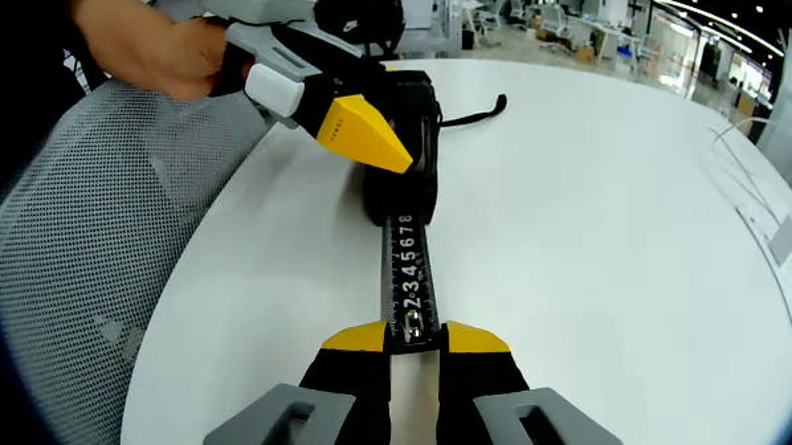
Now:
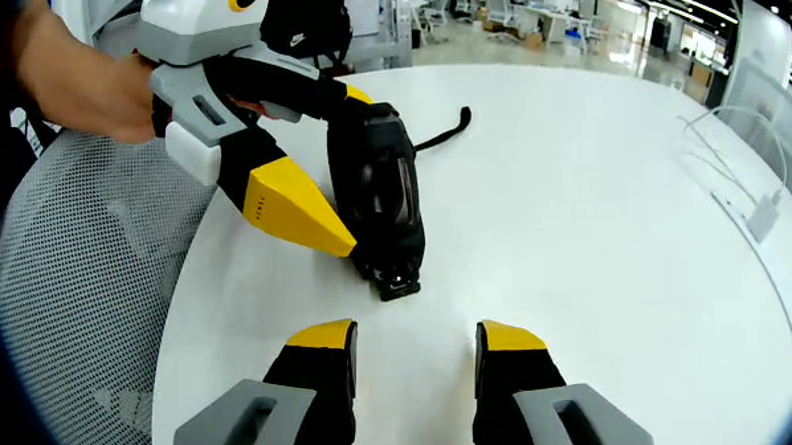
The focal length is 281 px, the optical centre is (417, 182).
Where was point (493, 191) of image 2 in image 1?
[515, 169]
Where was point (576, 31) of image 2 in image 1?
[628, 48]
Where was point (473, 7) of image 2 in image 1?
[528, 14]
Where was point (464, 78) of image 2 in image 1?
[506, 73]
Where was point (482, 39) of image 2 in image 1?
[535, 47]
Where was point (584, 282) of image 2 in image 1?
[592, 265]
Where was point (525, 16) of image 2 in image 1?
[578, 28]
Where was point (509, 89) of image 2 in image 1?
[548, 87]
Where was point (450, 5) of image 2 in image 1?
[505, 10]
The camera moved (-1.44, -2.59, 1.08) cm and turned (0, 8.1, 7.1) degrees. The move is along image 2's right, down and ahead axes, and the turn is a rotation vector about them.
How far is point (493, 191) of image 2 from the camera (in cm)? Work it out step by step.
In image 1: (515, 169)
Lens distortion: small
With the camera's turn undone = (515, 169) rotated by (0, -8.1, -7.1) degrees = (470, 160)
Disparity in y = 160 − 191 = -31 px
Pixels from centre = 160 − 182 = -22 px
Depth = (focal length × move down − pixels from centre × move ahead) ÷ disparity = (281 × (-2.59) − (-22) × 1.08) ÷ (-31) = (-727.79 − (-23.76)) ÷ (-31) = -704.03 ÷ (-31) = 22.7 cm
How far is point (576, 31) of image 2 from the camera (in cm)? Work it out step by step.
In image 1: (628, 48)
Lens distortion: too large to triangulate
Depth ≈ 377.7 cm
